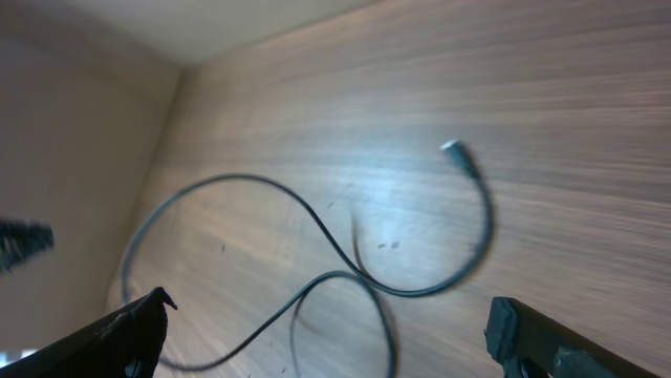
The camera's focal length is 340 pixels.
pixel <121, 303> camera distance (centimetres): 79.7
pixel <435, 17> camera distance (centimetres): 38.8
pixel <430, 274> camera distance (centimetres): 31.2
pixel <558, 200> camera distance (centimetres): 25.9
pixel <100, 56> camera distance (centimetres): 80.9
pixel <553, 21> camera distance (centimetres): 29.7
